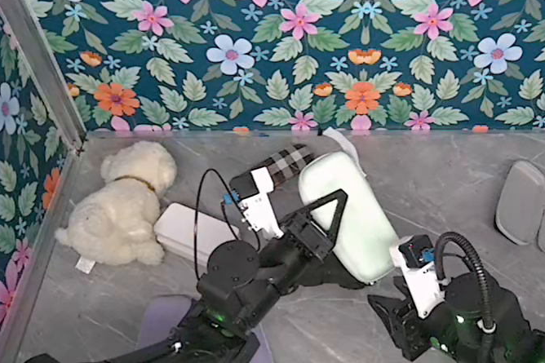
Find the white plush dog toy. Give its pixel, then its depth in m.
(112, 221), 0.981 m
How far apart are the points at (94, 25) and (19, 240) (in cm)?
40.7
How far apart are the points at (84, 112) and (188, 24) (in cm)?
32.7
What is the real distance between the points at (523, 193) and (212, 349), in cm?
71.5
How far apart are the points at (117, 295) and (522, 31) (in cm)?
85.3
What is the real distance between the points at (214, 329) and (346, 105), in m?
0.648
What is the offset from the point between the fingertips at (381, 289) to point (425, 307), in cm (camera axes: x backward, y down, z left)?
9.4, 0.7, -4.4
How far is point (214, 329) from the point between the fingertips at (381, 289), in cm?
23.3
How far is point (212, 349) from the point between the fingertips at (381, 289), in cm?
25.8
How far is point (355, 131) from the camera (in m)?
1.260
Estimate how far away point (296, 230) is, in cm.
70.5
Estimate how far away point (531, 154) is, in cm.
119.4
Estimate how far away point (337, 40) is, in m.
1.097
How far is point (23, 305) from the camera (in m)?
1.030
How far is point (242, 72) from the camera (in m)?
1.150
